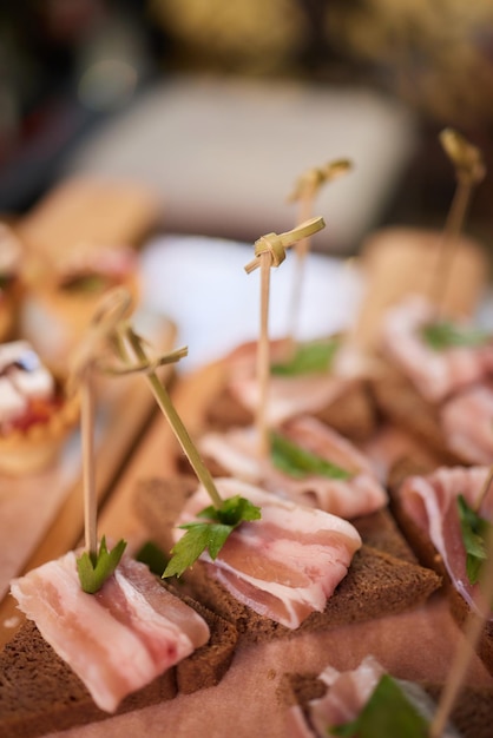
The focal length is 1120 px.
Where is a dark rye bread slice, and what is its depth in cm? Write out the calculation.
Pixel: (352, 594)
Edge pixels: (149, 533), (427, 597)
Size in the image = √((427 − 149)² + (597 − 533)²) = 285 px
Physical size ≈ 7.2 cm
Distance = focal length × physical size / size in the image = 1120 × 7.2 / 285 = 28.3 cm
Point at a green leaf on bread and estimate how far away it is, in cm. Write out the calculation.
Pixel: (301, 460)
Edge pixels: (270, 447), (349, 478)
Size in the image = √((349 − 270)² + (478 − 447)²) = 85 px
Physical size ≈ 2.4 cm
Distance = focal length × physical size / size in the image = 1120 × 2.4 / 85 = 31.6 cm
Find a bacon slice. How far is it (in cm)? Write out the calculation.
Pixel: (111, 625)
Edge pixels: (12, 590), (189, 653)
Size in the image = √((189 − 12)² + (653 − 590)²) = 188 px
Physical size ≈ 4.4 cm
Distance = focal length × physical size / size in the image = 1120 × 4.4 / 188 = 26.2 cm
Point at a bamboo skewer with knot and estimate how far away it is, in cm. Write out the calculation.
Pixel: (265, 262)
Edge pixels: (261, 455), (282, 234)
Size in the image = √((282 − 261)² + (455 − 234)²) = 222 px
Physical size ≈ 5.1 cm
Distance = focal length × physical size / size in the image = 1120 × 5.1 / 222 = 25.7 cm
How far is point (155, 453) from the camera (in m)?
0.345
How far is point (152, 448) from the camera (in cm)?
34.8
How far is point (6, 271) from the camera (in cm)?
37.1
